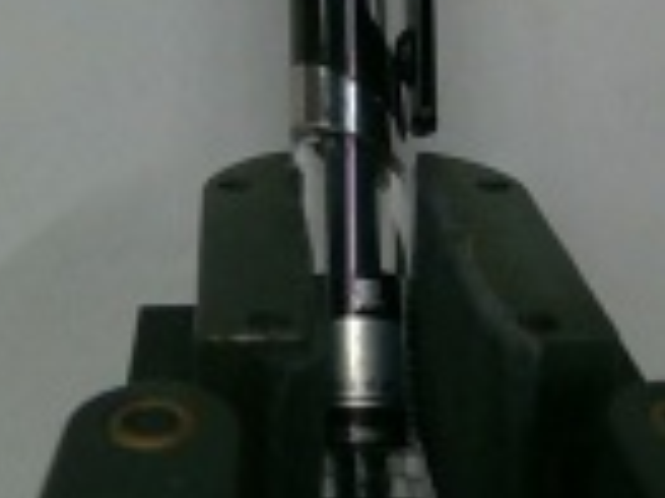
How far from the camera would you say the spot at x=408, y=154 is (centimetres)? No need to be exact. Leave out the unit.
11
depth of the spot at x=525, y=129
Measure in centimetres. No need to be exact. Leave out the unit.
14
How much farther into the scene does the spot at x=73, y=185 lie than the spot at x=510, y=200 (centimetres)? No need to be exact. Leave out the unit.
4
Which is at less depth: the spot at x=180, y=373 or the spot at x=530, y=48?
spot at x=180, y=373
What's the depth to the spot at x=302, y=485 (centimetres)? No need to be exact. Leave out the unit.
8
